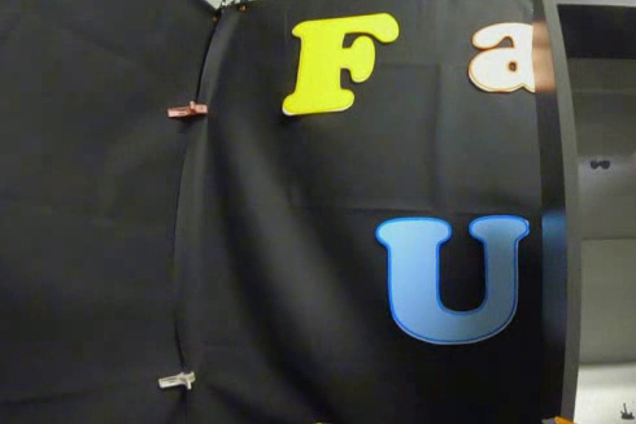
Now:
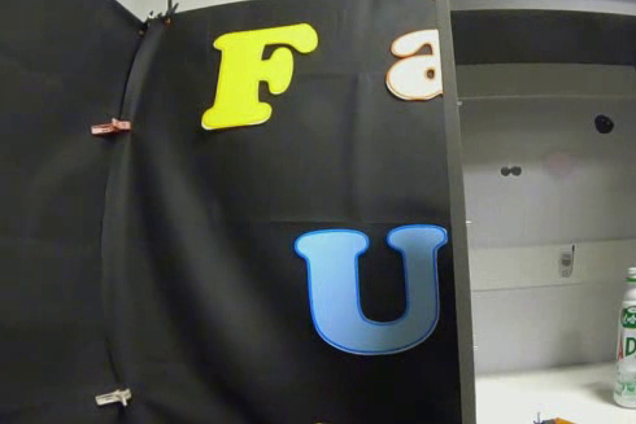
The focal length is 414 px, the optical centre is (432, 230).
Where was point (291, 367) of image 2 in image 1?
[365, 355]
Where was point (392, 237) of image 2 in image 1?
[474, 227]
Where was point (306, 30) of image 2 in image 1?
[387, 20]
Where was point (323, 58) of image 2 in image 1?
[405, 48]
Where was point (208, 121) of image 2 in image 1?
[289, 106]
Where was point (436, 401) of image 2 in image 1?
[512, 392]
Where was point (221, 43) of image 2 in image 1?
[300, 30]
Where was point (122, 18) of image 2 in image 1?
[195, 4]
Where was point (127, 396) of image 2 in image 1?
[191, 379]
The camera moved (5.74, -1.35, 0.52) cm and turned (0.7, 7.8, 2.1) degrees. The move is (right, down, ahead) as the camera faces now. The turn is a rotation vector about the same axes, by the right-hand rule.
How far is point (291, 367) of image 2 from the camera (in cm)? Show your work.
Same point in image 1: (365, 355)
Lens distortion: too large to triangulate
Estimated depth ~ 78.8 cm
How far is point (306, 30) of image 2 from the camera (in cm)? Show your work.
Same point in image 1: (387, 20)
Lens distortion: too large to triangulate
Estimated depth ~ 88.1 cm
